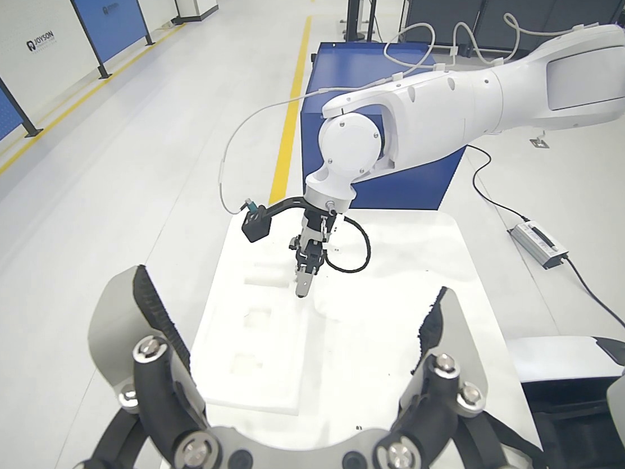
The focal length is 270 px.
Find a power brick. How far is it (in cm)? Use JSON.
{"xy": [539, 244], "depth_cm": 132.6}
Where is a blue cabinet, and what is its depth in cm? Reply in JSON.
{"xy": [413, 182], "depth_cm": 72.9}
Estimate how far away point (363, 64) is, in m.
0.842
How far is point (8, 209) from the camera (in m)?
1.770
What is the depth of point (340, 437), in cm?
42.1
